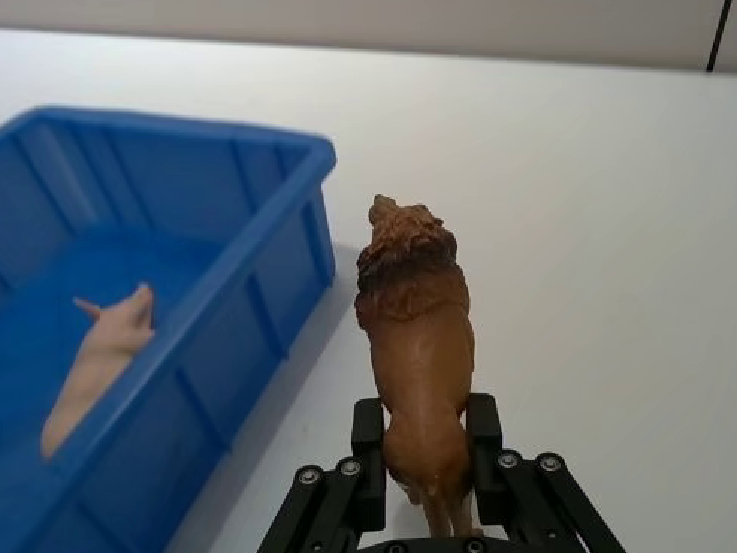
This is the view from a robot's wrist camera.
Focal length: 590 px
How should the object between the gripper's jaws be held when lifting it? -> Gently but firmly around its body.
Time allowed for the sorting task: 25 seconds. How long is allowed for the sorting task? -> The sorting task is allowed 25 seconds.
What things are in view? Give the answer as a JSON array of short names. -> ["toy lion", "toy pig", "blue plastic box", "black gripper", "white surface"]
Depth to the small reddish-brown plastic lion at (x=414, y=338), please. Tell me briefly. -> I'd say 161 mm.
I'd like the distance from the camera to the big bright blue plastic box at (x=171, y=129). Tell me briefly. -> It's 284 mm away.
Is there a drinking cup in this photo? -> No, there isn't.
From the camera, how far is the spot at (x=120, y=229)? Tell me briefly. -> About 345 mm from the camera.
